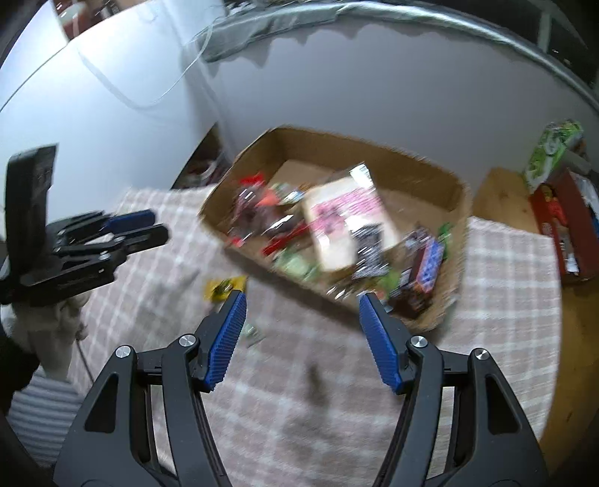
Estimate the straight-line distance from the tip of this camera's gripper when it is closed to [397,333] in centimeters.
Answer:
6.3

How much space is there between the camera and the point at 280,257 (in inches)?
9.70

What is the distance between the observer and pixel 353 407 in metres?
0.172

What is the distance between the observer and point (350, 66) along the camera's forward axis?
45.1cm

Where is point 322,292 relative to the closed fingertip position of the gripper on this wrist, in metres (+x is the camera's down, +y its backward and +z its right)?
(0.006, -0.045, 0.016)

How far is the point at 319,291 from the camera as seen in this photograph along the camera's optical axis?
17.5 centimetres

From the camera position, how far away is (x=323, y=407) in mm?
177

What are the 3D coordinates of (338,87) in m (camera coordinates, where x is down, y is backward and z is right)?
(-0.396, -0.517, 0.102)

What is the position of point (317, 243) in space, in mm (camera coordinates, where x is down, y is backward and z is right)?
(6, -220, 16)

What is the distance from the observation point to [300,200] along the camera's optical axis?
24.7 centimetres

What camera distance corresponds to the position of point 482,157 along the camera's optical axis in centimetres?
53.7

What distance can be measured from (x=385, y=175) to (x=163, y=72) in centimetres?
62.3

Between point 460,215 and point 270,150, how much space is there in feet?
0.826

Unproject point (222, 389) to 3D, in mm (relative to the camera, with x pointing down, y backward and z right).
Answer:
(163, -198, -83)

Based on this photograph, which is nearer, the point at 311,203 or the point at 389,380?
the point at 389,380

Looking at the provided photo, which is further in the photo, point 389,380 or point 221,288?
point 221,288

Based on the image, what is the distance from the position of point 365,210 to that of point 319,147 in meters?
0.118

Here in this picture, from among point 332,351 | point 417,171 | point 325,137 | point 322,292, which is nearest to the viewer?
point 322,292

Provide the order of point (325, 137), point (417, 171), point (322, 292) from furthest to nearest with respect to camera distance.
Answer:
point (325, 137) → point (417, 171) → point (322, 292)

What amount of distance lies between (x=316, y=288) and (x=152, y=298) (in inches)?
9.54

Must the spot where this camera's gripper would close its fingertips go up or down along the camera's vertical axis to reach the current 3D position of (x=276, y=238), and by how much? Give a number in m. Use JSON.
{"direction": "up", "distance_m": 0.034}

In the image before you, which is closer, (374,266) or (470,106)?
(374,266)

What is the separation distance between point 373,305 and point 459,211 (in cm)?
18.5

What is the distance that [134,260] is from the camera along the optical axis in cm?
30.5

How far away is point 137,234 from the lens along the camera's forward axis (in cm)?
15.3

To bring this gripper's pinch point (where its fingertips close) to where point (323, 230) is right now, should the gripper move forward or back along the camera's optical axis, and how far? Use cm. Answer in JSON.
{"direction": "forward", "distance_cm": 9.4}

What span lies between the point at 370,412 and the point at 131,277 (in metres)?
0.372
